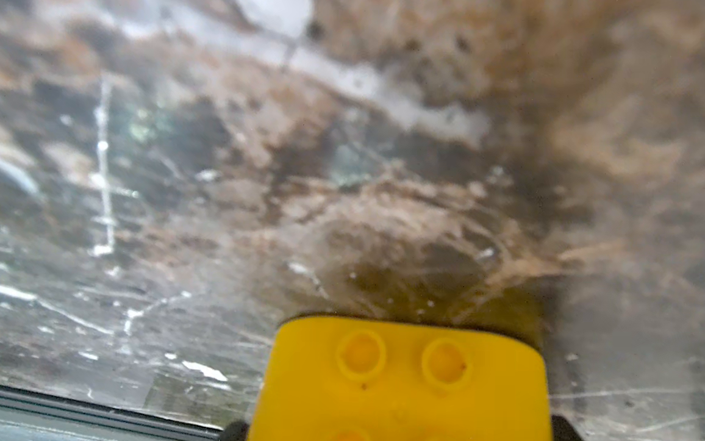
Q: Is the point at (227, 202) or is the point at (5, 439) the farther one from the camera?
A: The point at (5, 439)
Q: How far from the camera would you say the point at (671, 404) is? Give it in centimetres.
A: Approx. 9.9 cm
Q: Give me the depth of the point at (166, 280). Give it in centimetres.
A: Approx. 8.8 cm
